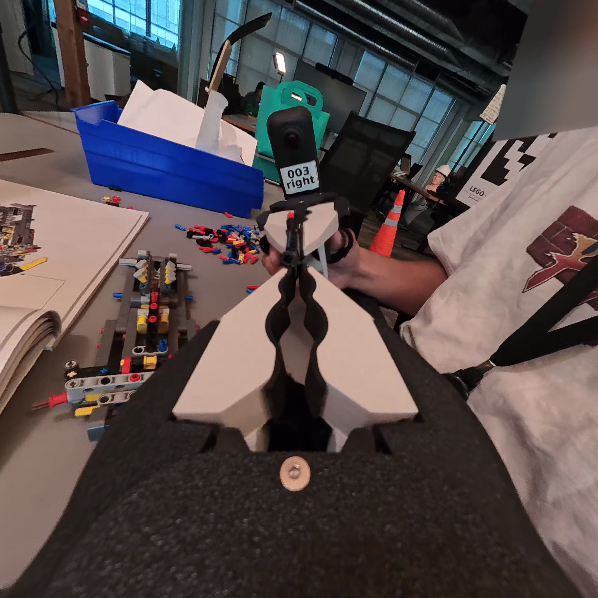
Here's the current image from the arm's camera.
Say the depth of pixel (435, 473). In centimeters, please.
5.3 cm.
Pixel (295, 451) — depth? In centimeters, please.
20.0 cm.
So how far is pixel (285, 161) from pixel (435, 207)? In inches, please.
141.4 in.
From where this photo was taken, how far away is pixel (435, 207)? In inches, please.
126.6 in.
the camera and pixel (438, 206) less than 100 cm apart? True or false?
False.
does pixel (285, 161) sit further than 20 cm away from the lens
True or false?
True.
